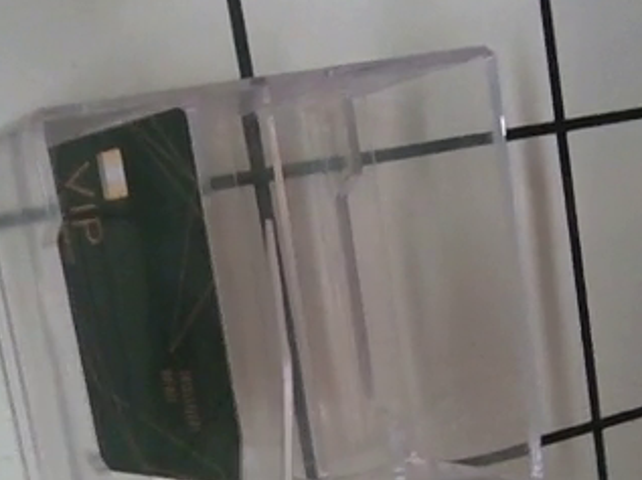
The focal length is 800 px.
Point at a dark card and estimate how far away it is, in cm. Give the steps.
Location: (148, 300)
Endpoints: (113, 127), (173, 478)
Span in pixels = √((173 − 113)² + (478 − 127)²) = 356 px
Actual span ≈ 8.4 cm
Distance from the camera = focal length × actual span / span in pixels = 800 × 8.4 / 356 = 18.9 cm
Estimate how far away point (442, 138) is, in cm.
24.3
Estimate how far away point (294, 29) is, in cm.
22.6
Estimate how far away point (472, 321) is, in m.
0.252
